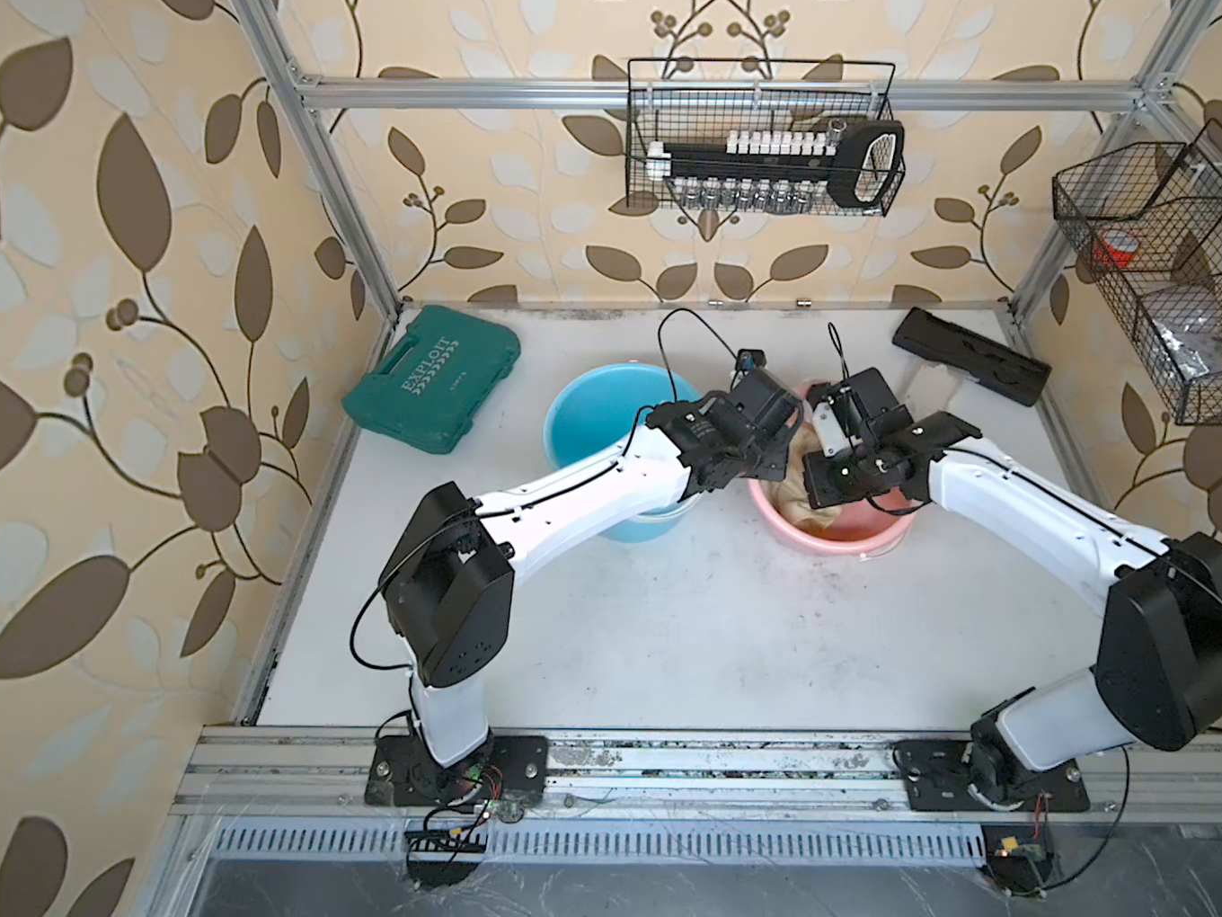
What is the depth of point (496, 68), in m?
0.92
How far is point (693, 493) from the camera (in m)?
0.58
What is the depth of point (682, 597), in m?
0.89
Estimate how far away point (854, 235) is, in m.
1.14
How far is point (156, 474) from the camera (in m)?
0.71
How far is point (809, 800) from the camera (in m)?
0.74
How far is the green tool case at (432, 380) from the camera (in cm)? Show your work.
True span ≈ 25.0 cm
Endpoints: (386, 438), (477, 323)
Span in the image = √((477 − 386)² + (438 − 323)²) = 147 px
Focal length ≈ 660 px
Depth = focal length × true span ÷ span in the image = 660 × 25.0 ÷ 147 = 112.2 cm
